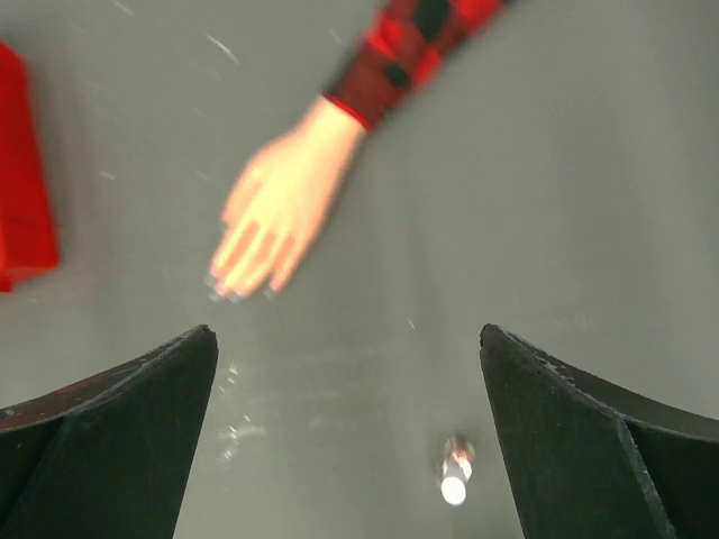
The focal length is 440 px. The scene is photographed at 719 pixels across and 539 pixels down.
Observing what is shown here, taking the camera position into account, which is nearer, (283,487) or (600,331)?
(600,331)

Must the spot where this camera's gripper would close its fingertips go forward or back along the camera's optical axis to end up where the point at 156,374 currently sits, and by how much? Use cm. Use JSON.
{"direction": "back", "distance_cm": 4.5}

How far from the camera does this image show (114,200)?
456mm

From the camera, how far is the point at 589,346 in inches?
13.59

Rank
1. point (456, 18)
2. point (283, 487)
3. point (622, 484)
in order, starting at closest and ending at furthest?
1. point (622, 484)
2. point (456, 18)
3. point (283, 487)

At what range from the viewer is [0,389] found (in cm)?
47.0

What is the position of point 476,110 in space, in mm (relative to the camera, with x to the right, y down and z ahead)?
(102, -141, 379)

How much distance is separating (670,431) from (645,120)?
36.4 cm

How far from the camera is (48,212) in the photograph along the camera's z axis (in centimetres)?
47.1

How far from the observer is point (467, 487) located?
35.6 cm

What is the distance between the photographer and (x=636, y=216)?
1.133ft

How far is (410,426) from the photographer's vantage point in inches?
14.59

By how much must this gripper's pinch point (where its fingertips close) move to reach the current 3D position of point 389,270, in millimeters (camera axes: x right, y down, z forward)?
(30, -23, 237)

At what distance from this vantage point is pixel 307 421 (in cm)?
39.1

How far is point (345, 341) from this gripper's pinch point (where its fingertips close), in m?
0.24

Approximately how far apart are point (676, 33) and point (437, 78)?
0.19m

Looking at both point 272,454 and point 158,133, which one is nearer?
point 272,454

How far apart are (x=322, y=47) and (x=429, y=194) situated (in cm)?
17.8

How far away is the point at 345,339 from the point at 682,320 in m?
0.27

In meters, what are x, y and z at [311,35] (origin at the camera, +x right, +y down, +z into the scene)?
(-0.046, -0.229, 0.420)

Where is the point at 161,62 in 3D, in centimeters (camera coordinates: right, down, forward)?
(-20.8, -22.1, 45.7)

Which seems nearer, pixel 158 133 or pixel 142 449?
pixel 142 449

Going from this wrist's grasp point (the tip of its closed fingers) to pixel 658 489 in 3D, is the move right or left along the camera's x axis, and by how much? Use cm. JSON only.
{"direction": "right", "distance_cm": 4.7}

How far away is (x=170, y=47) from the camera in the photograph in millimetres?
456

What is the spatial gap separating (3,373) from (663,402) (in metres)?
0.63

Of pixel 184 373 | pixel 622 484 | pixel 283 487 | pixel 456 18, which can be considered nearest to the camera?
pixel 622 484

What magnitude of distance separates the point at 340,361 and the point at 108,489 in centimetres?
30.8
